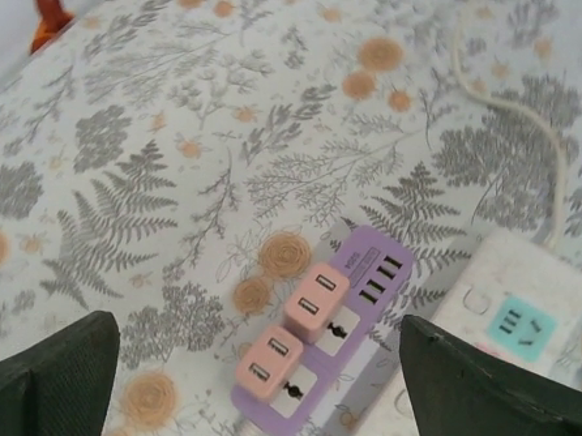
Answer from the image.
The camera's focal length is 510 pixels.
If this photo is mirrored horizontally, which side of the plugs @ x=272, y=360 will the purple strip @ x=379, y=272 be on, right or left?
left
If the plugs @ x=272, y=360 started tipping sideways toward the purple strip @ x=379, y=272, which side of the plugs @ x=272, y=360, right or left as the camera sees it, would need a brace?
right
